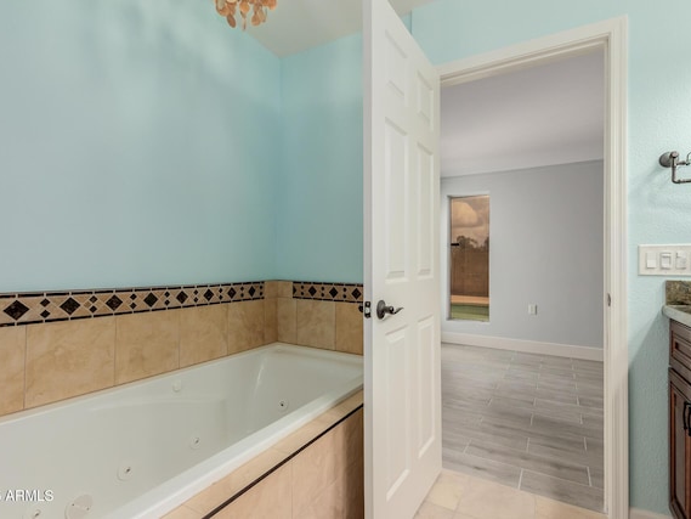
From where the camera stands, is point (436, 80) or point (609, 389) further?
point (436, 80)

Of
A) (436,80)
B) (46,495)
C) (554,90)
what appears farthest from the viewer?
(554,90)

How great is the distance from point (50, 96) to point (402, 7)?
67.9 inches

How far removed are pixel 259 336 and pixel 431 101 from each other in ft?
5.61

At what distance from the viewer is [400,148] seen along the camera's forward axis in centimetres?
142

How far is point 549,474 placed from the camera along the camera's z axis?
187 centimetres

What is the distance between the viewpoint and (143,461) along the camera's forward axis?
1.50 meters

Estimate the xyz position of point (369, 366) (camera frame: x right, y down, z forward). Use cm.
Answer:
(9, 37, 123)

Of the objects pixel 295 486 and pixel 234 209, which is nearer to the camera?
pixel 295 486

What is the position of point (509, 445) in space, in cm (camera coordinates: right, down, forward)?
(101, 114, 217)

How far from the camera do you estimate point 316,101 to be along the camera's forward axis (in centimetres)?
235

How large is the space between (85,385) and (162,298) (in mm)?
463

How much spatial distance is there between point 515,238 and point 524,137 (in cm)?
134

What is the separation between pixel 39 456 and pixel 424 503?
5.14 feet

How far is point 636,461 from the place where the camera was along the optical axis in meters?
1.47

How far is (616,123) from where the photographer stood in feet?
4.84

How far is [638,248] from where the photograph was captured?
146 cm

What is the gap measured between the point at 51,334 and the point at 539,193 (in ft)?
15.7

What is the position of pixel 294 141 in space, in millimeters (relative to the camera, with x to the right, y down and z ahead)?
(-344, -803, 2437)

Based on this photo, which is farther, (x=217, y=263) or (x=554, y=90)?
(x=554, y=90)

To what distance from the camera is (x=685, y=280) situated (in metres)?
1.39

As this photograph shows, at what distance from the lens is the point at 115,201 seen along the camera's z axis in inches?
63.2

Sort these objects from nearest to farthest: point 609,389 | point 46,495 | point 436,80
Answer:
point 46,495 → point 609,389 → point 436,80
